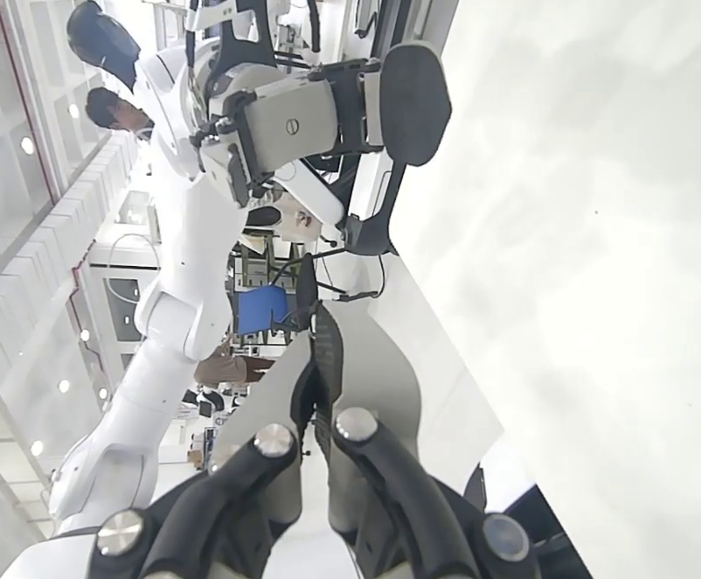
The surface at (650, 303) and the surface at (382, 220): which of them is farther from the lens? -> the surface at (382, 220)
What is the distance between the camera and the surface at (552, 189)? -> about 32.8 cm
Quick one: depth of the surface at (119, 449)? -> about 51.8 cm
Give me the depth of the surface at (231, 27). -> about 26.7 cm
